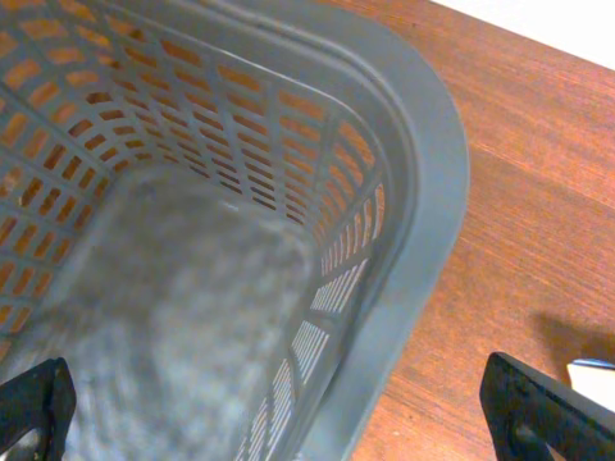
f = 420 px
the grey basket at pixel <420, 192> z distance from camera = 146 millimetres.
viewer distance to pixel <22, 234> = 328 millimetres.
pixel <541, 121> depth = 460 millimetres.
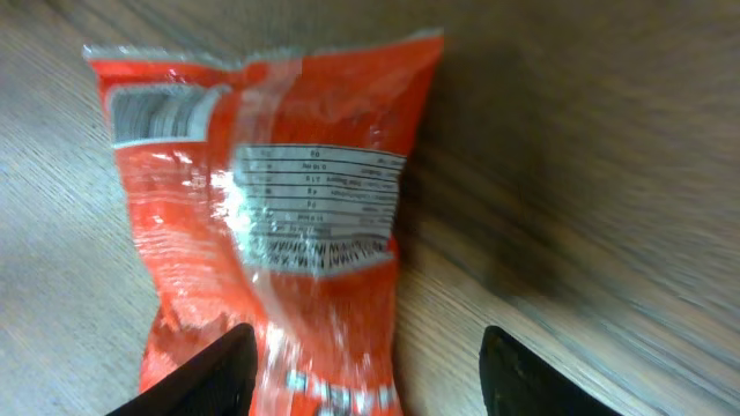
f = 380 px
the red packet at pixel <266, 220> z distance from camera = 87 millimetres.
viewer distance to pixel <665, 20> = 93 millimetres.
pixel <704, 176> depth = 93 millimetres.
